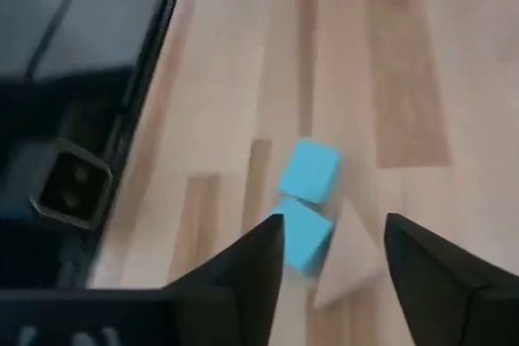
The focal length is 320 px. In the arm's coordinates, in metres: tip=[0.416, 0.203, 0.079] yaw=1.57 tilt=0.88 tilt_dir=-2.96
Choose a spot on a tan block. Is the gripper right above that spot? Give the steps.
Tan block: at (343, 252)
Where the gripper would land: (352, 267)
Gap right in the image ≈ -0.004 m
Gap up in the image ≈ 0.007 m
Image right, in the arm's axes = (cos(yaw), sin(yaw)) = (cos(1.57), sin(1.57)) = (0.001, 1.000)
Image up, in the arm's axes = (-sin(yaw), cos(yaw)) = (-1.000, 0.001)
Move = gap right · image right + gap up · image up = -0.004 · (0.001, 1.000) + 0.007 · (-1.000, 0.001) = (-0.007, -0.004) m
Target = tip + move = (0.416, 0.203) + (-0.007, -0.004) = (0.409, 0.199) m
Distance to move = √((-0.007)² + (-0.004)²) = 0.008 m
Lined up (within 0.02 m)? 0.008 < 0.02, so yes
